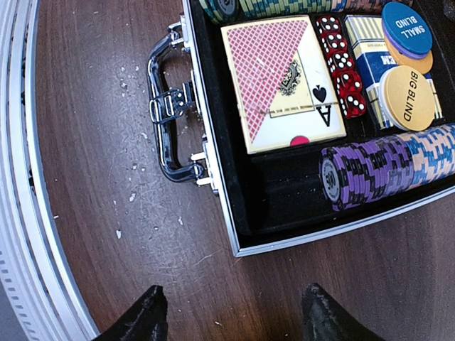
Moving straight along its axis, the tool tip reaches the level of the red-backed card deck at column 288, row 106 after 8.2 centimetres.
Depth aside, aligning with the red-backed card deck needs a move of 3.3 centimetres to the right and 6.5 centimetres up.
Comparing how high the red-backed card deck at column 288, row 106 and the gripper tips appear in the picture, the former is higher.
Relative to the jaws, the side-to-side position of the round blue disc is 12.9 centimetres to the right.
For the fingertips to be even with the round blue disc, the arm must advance 9.8 centimetres.
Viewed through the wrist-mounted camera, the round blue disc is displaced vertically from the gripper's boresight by 13.8 centimetres up.
